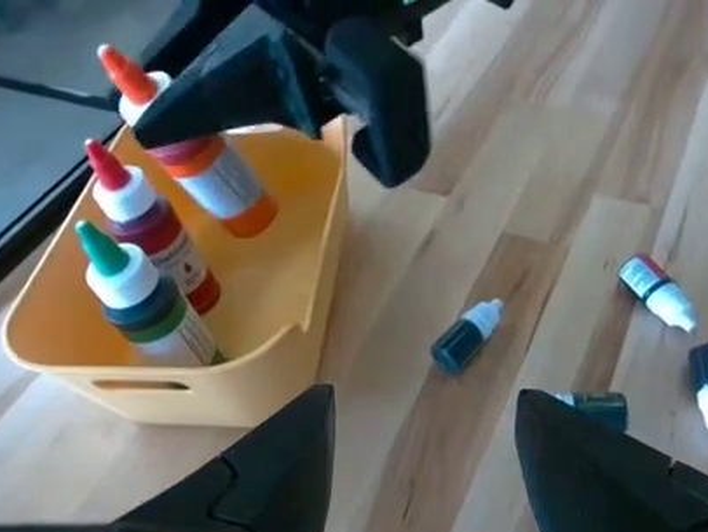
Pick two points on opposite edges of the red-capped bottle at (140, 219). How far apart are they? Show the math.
Physical size ≈ 11.0 cm
Endpoints: (87, 156), (213, 306)
Apparent size = √((213 − 87)² + (306 − 156)²) = 196 px
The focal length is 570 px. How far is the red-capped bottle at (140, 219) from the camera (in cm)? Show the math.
Depth = focal length × physical size ÷ apparent size = 570 × 11.0 ÷ 196 = 32.0 cm
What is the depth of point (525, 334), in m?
0.31
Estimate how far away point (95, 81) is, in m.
2.47
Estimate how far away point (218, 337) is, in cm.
33.9
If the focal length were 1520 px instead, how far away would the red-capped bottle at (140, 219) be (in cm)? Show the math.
Depth = focal length × physical size ÷ apparent size = 1520 × 11.0 ÷ 196 = 85.3 cm
